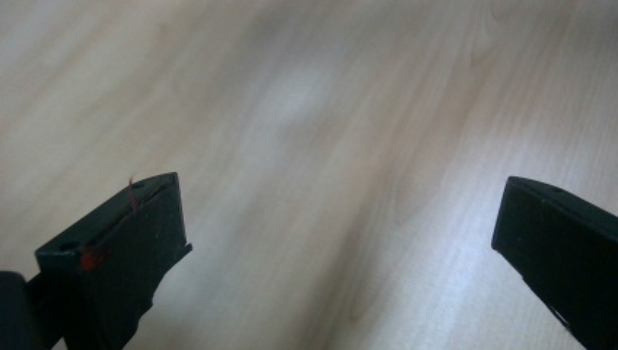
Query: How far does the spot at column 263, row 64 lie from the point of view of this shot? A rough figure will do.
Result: 23 centimeters
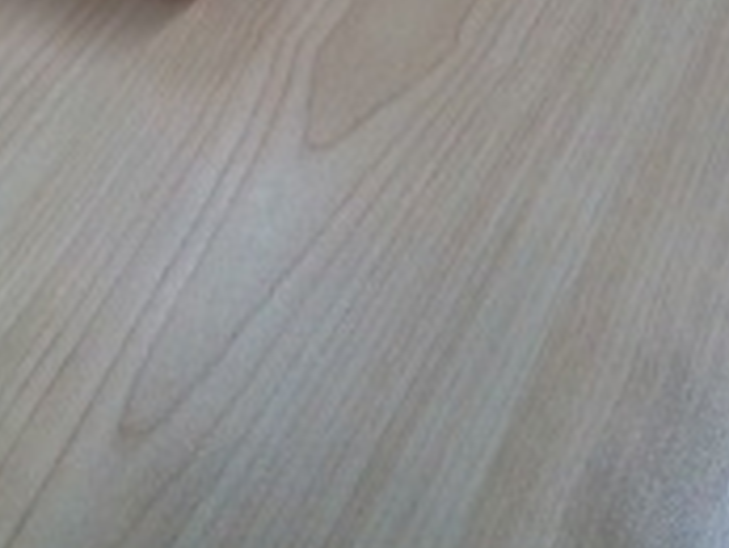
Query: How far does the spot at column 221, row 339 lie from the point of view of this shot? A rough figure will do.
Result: 14 centimeters
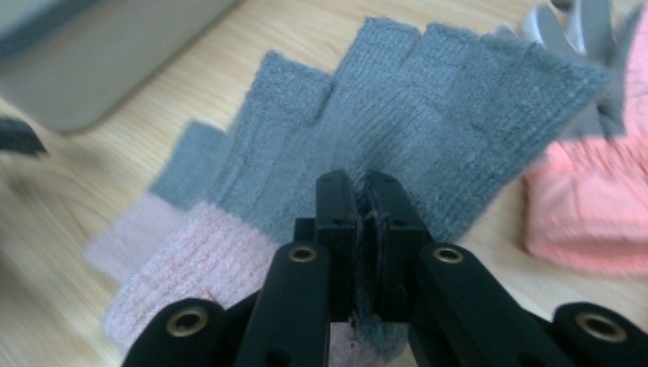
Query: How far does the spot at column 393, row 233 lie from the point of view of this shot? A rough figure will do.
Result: 7 centimeters
